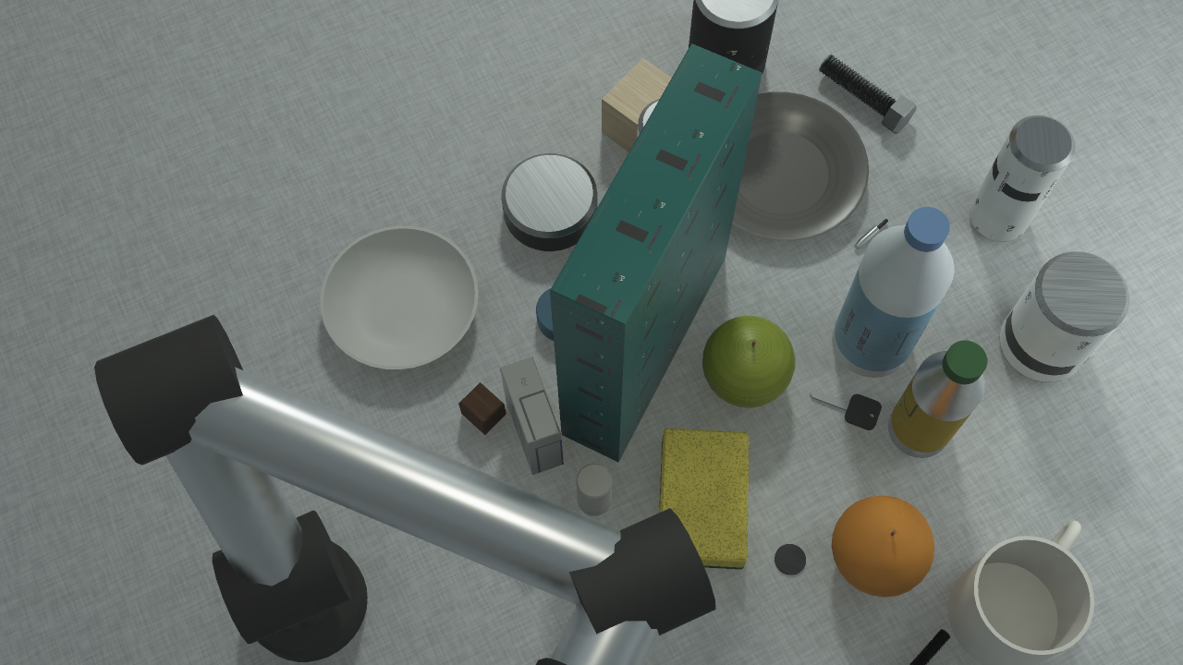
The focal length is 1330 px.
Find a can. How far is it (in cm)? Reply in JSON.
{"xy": [1064, 316], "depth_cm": 104.2}
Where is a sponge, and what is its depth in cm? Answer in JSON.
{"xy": [708, 491], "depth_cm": 107.1}
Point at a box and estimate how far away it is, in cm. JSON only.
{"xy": [651, 251], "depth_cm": 86.1}
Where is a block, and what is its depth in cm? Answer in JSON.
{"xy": [482, 408], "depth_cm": 110.1}
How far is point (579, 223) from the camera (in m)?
1.162
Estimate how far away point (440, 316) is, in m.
1.160
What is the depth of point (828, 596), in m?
1.068
